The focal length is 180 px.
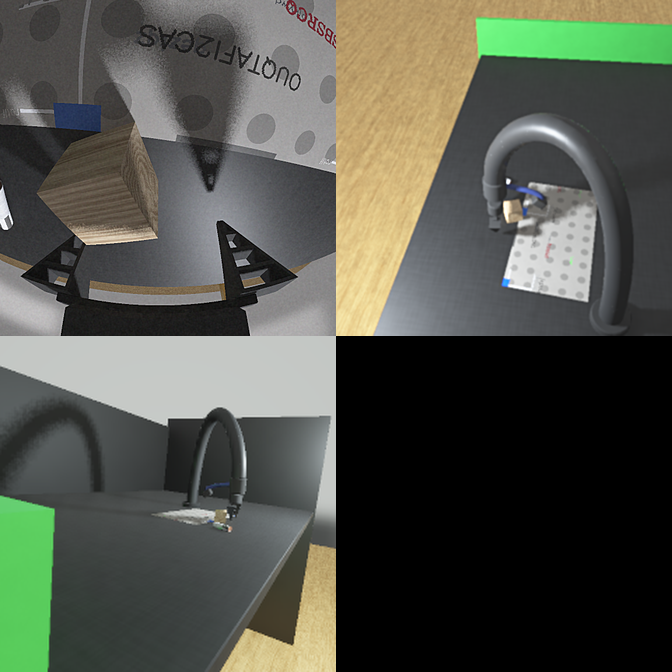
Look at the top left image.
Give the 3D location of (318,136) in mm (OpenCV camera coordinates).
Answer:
(107, -22, 94)

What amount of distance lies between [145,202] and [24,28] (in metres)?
0.112

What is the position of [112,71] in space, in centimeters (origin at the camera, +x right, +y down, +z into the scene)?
(-2.6, -4.5, 7.3)

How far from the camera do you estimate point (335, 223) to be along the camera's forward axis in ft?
0.606

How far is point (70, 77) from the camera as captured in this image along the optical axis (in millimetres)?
72

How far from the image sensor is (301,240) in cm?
19.5

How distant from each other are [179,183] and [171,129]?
0.127 feet

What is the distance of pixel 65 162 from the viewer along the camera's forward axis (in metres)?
0.075

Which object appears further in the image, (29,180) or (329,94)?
(29,180)

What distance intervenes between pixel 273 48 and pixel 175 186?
0.333 feet

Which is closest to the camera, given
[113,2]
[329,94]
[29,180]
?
[113,2]

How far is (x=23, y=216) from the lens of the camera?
0.141 meters

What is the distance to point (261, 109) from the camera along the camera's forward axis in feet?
0.279

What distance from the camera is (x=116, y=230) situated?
76mm

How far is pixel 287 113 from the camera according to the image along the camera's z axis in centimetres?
8.6

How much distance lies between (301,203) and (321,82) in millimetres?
117

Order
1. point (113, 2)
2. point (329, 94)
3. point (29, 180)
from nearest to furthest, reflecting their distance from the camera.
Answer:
point (113, 2) < point (329, 94) < point (29, 180)

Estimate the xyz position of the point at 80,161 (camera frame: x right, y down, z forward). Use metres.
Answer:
(-0.037, -0.003, 0.070)

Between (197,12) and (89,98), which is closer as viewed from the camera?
(197,12)

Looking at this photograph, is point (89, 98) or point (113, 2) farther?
point (89, 98)

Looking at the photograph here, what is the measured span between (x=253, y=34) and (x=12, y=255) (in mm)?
450

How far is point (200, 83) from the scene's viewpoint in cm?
7.8

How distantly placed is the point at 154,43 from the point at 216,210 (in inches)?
4.75
